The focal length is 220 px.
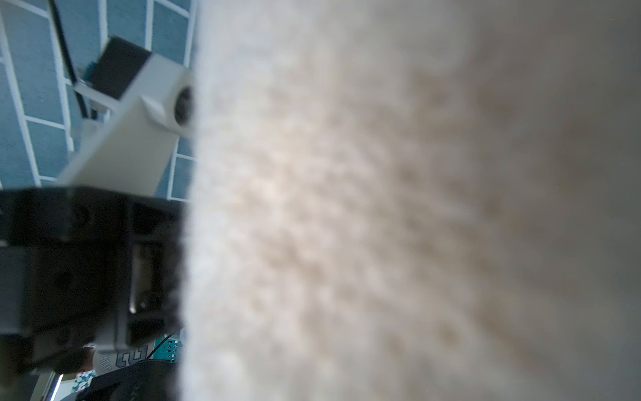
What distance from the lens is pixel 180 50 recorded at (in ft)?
0.93

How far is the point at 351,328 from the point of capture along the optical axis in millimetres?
40

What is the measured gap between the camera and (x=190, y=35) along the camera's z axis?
27.5cm

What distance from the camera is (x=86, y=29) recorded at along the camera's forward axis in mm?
251

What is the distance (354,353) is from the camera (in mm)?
40

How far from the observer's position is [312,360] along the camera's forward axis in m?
0.04

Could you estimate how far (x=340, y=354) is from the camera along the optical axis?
1.59 inches

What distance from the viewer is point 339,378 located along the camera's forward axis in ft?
0.13
